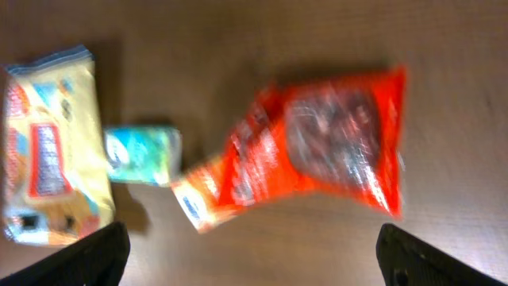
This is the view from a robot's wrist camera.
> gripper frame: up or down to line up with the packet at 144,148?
It's down.
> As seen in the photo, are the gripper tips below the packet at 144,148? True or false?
True.
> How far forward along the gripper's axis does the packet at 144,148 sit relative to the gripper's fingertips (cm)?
Approximately 15.5 centimetres.
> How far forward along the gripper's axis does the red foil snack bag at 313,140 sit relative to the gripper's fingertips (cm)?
Approximately 11.1 centimetres.
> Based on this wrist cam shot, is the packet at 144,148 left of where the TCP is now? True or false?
true
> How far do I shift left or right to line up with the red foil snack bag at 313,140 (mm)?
Roughly 47 millimetres to the right.
